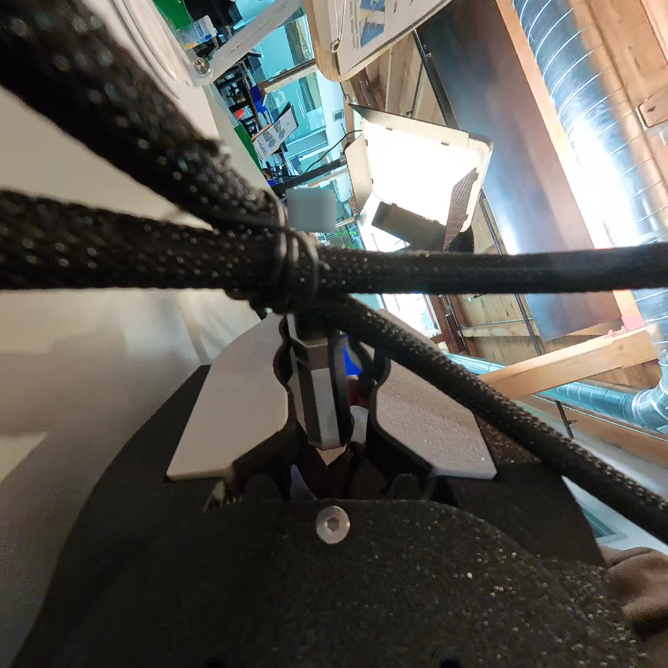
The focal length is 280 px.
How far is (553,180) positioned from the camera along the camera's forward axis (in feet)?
6.44

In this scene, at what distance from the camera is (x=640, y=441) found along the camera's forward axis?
8.348ft

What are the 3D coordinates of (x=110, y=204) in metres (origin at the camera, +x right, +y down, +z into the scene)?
(-0.103, -0.059, 0.129)

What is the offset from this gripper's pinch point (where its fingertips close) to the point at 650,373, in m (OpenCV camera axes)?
(2.196, 0.284, 1.803)

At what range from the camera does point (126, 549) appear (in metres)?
0.05

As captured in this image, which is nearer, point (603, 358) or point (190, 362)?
point (190, 362)

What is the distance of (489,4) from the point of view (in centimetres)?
204.3

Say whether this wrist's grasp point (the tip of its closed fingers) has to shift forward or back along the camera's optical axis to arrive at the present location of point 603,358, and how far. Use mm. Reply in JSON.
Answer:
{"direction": "forward", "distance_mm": 1581}

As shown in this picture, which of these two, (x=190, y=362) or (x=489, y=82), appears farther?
(x=489, y=82)

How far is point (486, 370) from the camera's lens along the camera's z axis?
12.572ft

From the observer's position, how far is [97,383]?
3.74 inches

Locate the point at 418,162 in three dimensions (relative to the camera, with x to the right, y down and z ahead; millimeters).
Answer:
(173, -351, 576)

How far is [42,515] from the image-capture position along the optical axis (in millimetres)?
70

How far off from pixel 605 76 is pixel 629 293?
123.2 centimetres

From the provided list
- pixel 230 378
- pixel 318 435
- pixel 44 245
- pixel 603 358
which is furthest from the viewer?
pixel 603 358

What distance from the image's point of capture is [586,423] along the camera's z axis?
3.14 meters

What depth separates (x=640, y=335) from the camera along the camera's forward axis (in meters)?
1.70

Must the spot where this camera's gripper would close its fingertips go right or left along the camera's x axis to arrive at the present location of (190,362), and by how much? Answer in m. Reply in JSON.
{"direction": "left", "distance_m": 0.074}

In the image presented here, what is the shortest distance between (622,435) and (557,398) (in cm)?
98.5

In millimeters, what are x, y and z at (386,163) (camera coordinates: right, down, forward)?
(120, -386, 636)

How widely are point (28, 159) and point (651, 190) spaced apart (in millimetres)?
2147

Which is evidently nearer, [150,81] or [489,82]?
[150,81]

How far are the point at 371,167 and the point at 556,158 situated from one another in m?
2.11

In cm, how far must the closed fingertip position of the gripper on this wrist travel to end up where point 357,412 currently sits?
7.2

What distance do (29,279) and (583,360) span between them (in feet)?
7.66

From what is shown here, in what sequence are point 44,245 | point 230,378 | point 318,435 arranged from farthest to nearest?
point 318,435, point 230,378, point 44,245

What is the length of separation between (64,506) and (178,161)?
93 mm
